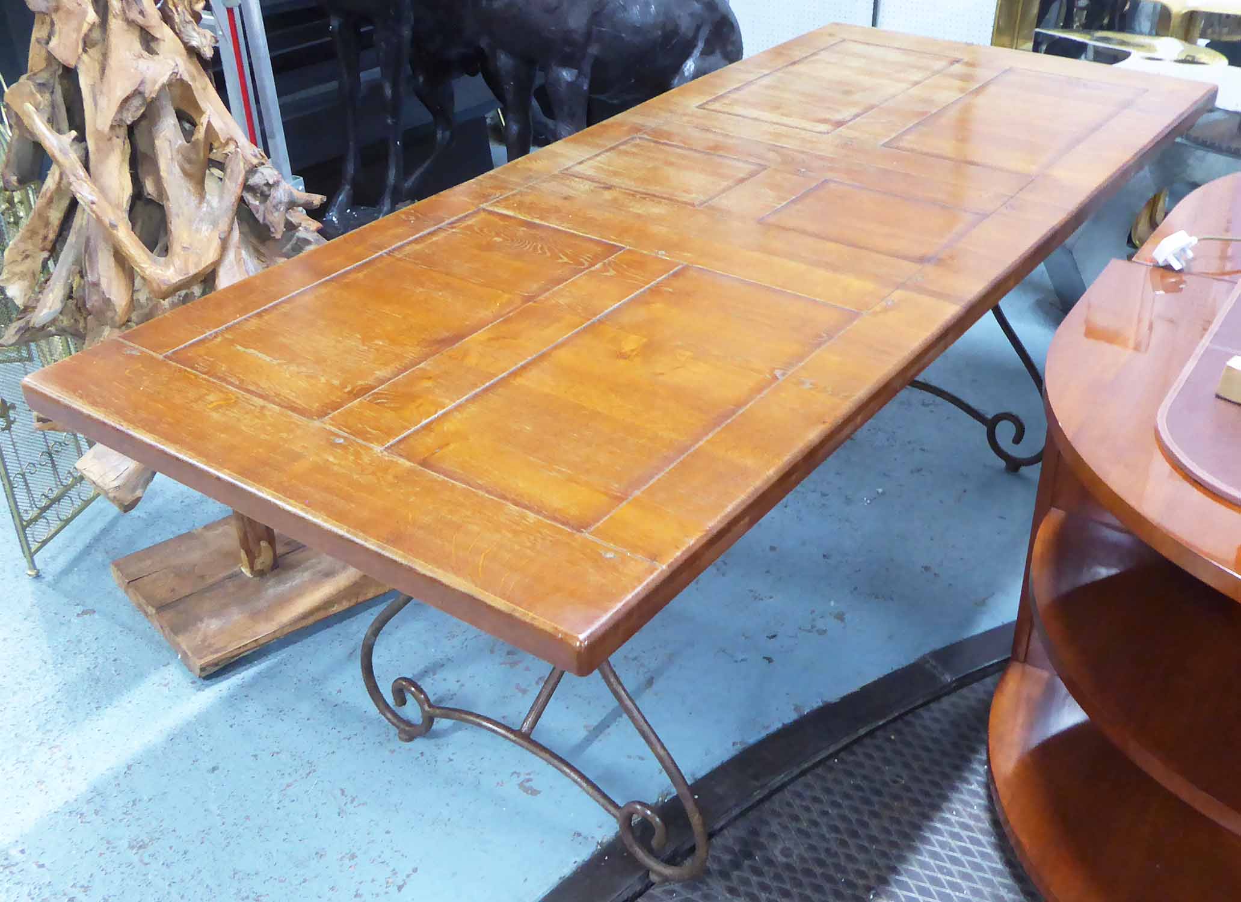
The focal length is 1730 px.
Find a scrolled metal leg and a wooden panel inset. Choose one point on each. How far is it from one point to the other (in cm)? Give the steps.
Scrolled metal leg: at (553, 757), depth ≈ 273.2 cm
Wooden panel inset: at (623, 395), depth ≈ 231.4 cm
Gap across the image ≈ 56.8 cm
Depth gap = 273.2 − 231.4 = 41.8 cm
Distance = √(gap across the image² + depth gap²) = √(56.8² + 41.8²) = 70.5 cm
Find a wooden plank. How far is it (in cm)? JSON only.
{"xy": [231, 597], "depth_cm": 319.6}
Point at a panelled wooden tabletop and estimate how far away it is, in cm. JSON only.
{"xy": [625, 322], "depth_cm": 249.0}
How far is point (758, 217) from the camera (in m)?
2.818
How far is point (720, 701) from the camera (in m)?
3.007
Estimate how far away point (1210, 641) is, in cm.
248.0
